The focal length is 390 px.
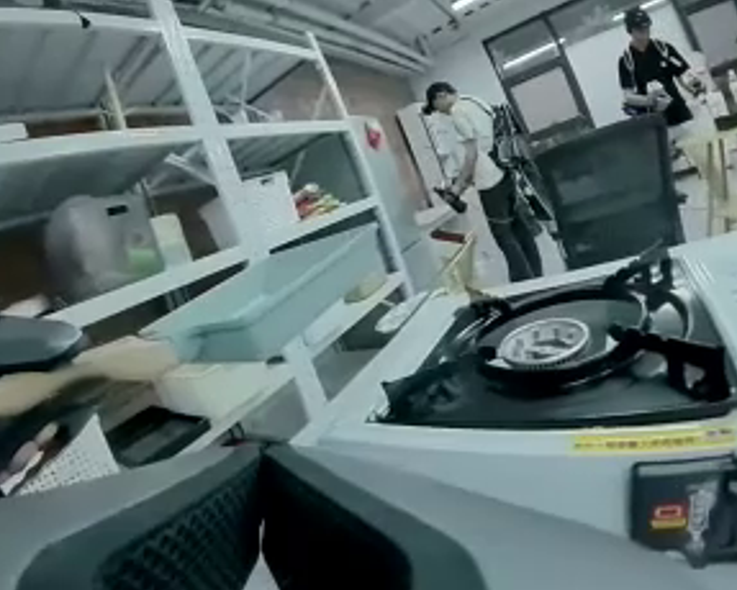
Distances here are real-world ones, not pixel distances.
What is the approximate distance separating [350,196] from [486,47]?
391.6cm

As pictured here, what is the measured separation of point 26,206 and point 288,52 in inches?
53.64

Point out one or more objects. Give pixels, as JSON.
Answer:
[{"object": "pan", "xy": [268, 298]}, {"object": "stove", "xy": [576, 355]}]

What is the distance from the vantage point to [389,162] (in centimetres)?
232.8

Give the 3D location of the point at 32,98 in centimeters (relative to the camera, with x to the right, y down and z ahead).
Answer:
(-120.2, -71.3, 95.7)

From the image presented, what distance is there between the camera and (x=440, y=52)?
4.639m

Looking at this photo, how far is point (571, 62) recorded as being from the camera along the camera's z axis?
173.35 inches

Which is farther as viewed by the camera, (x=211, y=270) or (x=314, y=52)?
(x=314, y=52)

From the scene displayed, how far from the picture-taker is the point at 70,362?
0.573 ft

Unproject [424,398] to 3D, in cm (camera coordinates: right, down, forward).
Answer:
(4.0, 7.1, 27.3)

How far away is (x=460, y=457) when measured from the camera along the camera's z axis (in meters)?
0.220

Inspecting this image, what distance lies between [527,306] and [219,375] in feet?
2.772

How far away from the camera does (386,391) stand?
0.268 m

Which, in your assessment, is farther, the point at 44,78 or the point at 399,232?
the point at 399,232

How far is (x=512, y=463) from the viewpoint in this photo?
7.98 inches

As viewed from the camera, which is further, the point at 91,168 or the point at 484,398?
the point at 91,168

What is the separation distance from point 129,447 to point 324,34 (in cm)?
329.4

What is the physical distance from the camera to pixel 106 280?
809mm
